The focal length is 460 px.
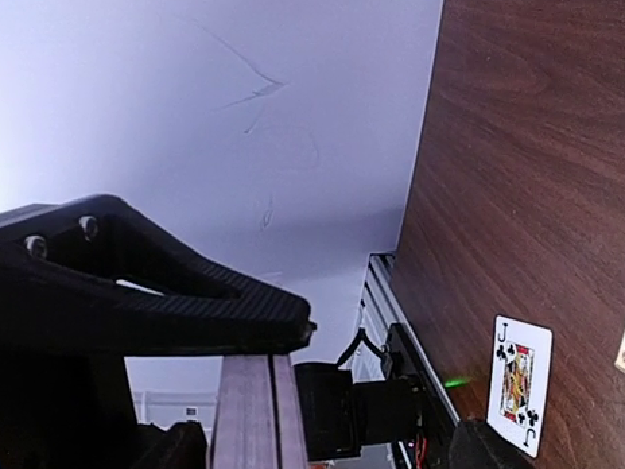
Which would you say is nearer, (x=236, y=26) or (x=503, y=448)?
(x=503, y=448)

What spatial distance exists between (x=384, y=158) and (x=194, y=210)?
0.758 feet

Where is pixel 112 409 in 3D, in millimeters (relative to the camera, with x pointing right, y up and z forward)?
(-70, -62, 144)

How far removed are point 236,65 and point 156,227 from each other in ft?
1.209

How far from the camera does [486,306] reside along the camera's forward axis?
32.7 cm

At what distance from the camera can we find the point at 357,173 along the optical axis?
525mm

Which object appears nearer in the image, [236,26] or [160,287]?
[160,287]

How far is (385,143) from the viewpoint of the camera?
0.507 meters

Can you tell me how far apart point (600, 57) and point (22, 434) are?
299mm

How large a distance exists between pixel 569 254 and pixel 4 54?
56.0 centimetres

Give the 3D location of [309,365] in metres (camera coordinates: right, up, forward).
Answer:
(-0.003, -0.113, 0.385)

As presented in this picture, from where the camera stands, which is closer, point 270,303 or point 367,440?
point 270,303

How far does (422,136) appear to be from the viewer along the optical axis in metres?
0.442

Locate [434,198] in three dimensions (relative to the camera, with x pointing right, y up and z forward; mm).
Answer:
(114, 33, 418)

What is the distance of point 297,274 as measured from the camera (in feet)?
1.944

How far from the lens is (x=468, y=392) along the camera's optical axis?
1.129 feet

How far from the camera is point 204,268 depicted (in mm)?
112

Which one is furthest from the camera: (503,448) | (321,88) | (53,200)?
(53,200)

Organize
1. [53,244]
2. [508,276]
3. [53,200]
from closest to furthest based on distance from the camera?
[53,244] < [508,276] < [53,200]

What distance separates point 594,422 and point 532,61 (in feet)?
0.749

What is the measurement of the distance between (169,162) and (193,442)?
0.442 m

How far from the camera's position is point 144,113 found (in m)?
0.463

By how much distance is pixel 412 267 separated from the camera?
46.3 cm
